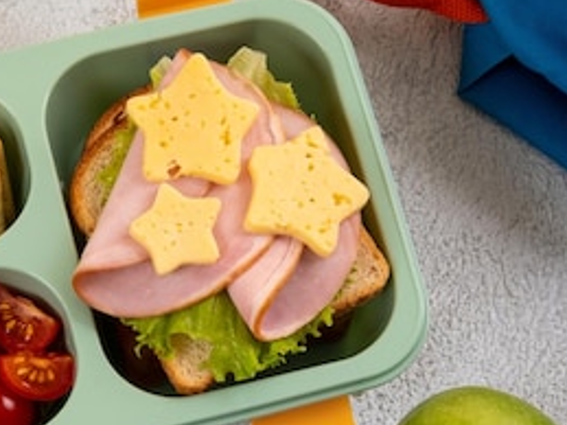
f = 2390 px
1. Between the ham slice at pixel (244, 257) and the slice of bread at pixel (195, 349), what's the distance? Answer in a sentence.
Between the ham slice at pixel (244, 257) and the slice of bread at pixel (195, 349), the distance is 3.9 cm.
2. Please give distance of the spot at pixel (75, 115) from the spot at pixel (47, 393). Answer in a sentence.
The segment joining the spot at pixel (75, 115) and the spot at pixel (47, 393) has a length of 10.6 cm.
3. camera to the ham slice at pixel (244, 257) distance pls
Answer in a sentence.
The depth of the ham slice at pixel (244, 257) is 77.1 cm.
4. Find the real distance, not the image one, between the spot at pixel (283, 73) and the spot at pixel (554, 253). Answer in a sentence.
The actual distance between the spot at pixel (283, 73) and the spot at pixel (554, 253) is close to 12.7 cm.
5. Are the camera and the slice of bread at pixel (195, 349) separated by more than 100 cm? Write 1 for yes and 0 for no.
0
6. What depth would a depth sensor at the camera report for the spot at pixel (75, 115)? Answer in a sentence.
The distance from the camera to the spot at pixel (75, 115) is 84.7 cm.
